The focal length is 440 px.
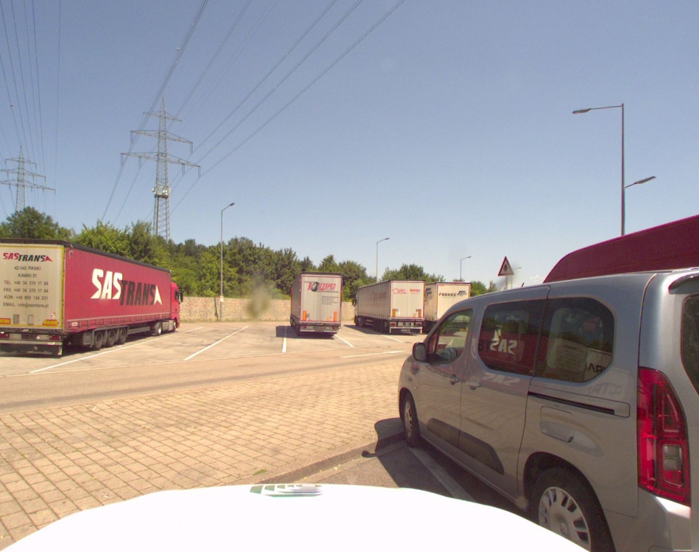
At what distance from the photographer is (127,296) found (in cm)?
1927

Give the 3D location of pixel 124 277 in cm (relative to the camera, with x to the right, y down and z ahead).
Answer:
(-1050, 1, 1912)

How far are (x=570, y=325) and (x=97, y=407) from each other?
613cm

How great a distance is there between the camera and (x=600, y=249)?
21.7 ft

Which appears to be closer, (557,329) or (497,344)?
(557,329)

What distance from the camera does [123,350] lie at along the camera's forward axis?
1709cm

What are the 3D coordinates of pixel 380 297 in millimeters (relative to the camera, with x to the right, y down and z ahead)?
(2077, 1750, 36174)

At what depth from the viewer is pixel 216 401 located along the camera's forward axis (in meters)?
6.86

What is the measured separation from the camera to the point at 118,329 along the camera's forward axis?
60.4 ft

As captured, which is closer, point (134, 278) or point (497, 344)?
point (497, 344)

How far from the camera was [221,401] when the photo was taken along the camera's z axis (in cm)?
680

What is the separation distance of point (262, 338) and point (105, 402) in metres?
19.8

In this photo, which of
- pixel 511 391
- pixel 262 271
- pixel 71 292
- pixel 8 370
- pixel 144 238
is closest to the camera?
pixel 511 391

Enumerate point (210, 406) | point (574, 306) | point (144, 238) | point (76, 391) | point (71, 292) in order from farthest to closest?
1. point (144, 238)
2. point (71, 292)
3. point (76, 391)
4. point (210, 406)
5. point (574, 306)

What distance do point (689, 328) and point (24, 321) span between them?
1681 centimetres

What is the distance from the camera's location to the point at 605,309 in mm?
2573

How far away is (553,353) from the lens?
2.99 m

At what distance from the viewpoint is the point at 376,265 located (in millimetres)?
70659

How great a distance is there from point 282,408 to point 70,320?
1160 centimetres

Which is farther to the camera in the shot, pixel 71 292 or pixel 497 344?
pixel 71 292

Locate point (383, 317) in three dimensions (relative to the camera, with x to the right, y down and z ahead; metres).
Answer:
(2.26, 3.18, 34.59)

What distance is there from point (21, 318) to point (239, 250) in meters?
43.6

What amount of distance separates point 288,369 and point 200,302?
36246 mm
